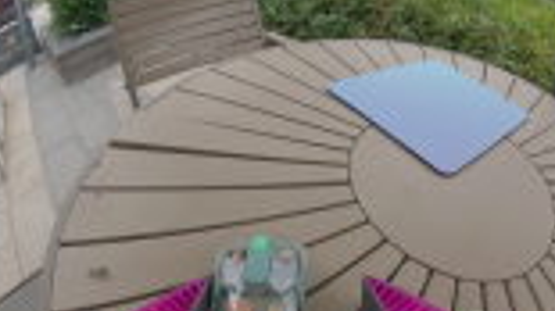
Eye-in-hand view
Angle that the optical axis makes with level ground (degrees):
39
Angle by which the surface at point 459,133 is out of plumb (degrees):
89
